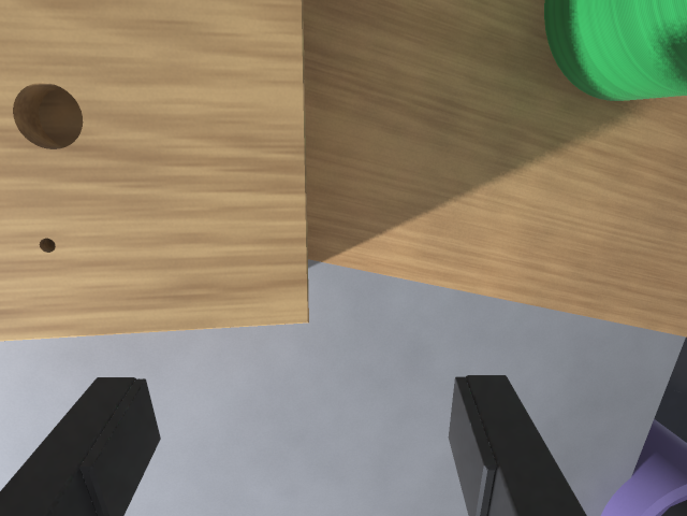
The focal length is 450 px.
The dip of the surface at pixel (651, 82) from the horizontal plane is 89°.
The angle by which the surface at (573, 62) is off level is 89°.
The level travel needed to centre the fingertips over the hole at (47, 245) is 0.070 m.
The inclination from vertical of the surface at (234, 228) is 90°.
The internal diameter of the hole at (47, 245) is 0.004 m.
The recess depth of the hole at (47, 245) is 0.006 m.
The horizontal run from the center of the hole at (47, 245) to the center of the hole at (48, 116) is 0.034 m.
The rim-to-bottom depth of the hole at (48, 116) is 0.013 m.
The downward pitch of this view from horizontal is 73°.
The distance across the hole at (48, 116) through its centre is 0.016 m.
